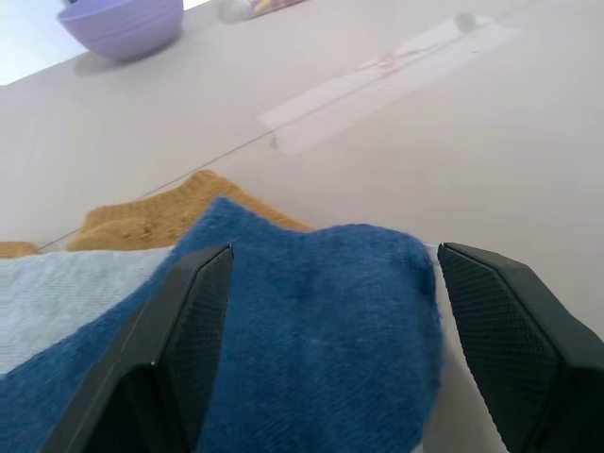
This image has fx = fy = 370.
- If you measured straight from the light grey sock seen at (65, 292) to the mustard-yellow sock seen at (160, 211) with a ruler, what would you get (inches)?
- Close to 2.1 inches.
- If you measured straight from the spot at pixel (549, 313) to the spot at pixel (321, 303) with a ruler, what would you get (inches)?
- Close to 2.2 inches.
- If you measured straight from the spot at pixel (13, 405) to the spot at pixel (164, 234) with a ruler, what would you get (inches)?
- Close to 3.0 inches.
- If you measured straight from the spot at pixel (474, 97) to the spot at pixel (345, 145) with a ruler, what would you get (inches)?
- Close to 2.7 inches.
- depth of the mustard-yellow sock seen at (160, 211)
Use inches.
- Close to 6.8 inches.
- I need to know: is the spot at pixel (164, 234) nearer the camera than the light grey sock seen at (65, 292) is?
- Nope
